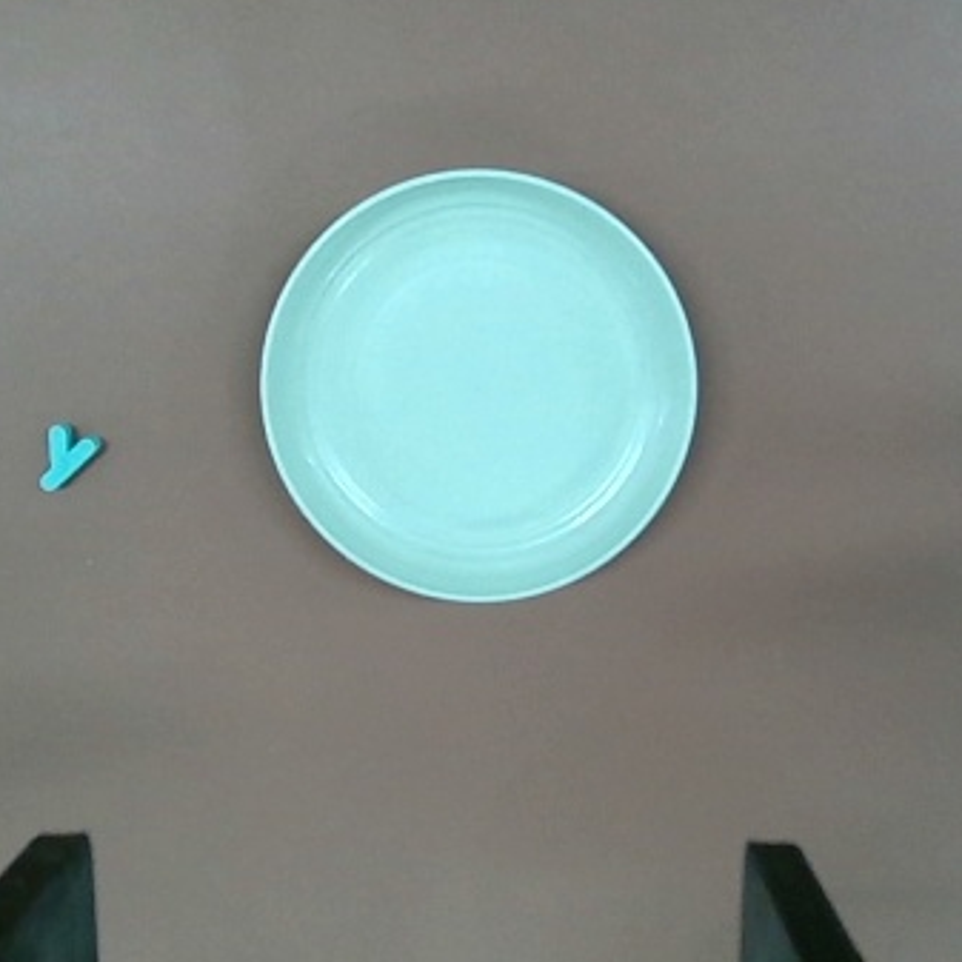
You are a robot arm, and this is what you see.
Tell me the width of the blue plate at (478, 375) in the real world. Answer in mm. Leave out the unit.
198
Find the distance between the blue plate at (478, 375) and the camera. Answer in mm. Leave out the unit.
523
